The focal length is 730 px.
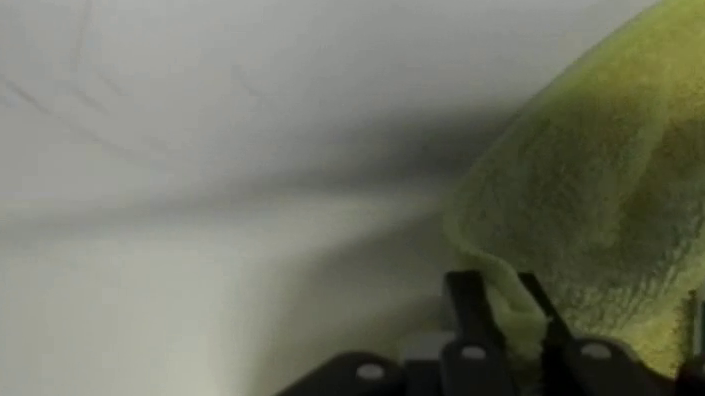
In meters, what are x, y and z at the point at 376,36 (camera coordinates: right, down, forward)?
(0.006, -0.043, 0.195)

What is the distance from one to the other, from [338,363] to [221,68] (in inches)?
4.08

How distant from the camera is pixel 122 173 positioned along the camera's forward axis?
0.665ft

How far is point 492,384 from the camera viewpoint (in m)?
0.12

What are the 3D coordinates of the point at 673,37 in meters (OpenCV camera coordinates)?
(0.082, -0.041, 0.187)

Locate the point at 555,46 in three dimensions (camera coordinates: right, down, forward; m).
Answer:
(0.054, -0.040, 0.195)

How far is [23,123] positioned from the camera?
202 mm

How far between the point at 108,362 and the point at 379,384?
0.12 m

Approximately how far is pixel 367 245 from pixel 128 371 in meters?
0.08

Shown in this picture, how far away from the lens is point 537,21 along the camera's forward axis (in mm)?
194

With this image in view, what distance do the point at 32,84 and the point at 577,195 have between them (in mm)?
148

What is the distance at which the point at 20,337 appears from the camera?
211 millimetres

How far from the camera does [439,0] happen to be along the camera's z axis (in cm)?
19.3

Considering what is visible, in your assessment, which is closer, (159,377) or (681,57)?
(681,57)

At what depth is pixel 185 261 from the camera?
8.12 inches

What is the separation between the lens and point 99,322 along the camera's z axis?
21.0cm

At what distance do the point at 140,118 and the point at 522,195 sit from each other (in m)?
0.10

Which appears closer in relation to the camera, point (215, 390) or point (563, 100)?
point (563, 100)

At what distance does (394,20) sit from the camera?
7.65 inches

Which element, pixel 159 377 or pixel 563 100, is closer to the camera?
pixel 563 100
